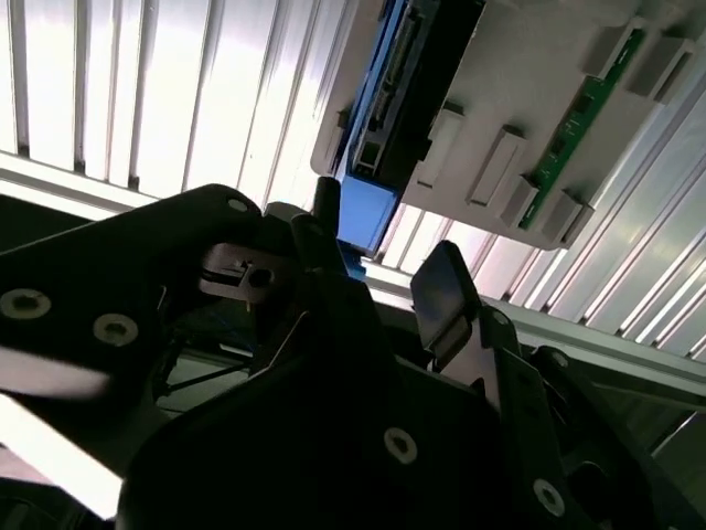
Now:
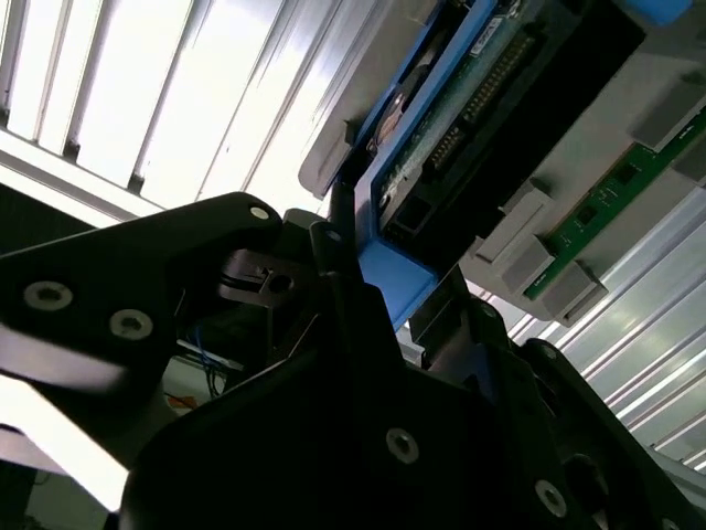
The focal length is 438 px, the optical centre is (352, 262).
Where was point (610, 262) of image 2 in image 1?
[596, 184]
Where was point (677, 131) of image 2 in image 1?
[615, 58]
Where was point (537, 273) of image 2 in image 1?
[526, 205]
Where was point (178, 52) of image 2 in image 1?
[199, 90]
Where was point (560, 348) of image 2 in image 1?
[572, 274]
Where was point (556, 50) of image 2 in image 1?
[430, 25]
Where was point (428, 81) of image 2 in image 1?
[375, 64]
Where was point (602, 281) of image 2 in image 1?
[594, 202]
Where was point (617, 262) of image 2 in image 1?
[603, 183]
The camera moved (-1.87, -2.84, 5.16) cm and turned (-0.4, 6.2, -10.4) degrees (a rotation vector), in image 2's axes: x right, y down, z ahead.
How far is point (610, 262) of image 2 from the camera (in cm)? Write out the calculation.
Match in image 1: (596, 184)
Lens distortion: small
With the camera's turn undone = (596, 184) rotated by (0.4, -6.2, 10.4) degrees = (547, 224)
Parallax in x = 547 - 610 = -63 px
Pixels from centre = 547 - 352 = 195 px
Depth = (focal length · move right - pixels from centre · move ahead) / parallax = (438 · (-1.87) - 195 · 5.16) / (-63) = (-819.06 - 1006.2) / (-63) = -1825.26 / (-63) = 29.0 cm
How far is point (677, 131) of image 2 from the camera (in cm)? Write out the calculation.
Match in image 1: (615, 58)
Lens distortion: small
With the camera's turn undone = (615, 58) rotated by (0.4, -6.2, 10.4) degrees = (585, 110)
Parallax in x = 585 - 677 = -92 px
Pixels from centre = 585 - 352 = 233 px
Depth = (focal length · move right - pixels from centre · move ahead) / parallax = (438 · (-1.87) - 233 · 5.16) / (-92) = (-819.06 - 1202.28) / (-92) = -2021.34 / (-92) = 22.0 cm
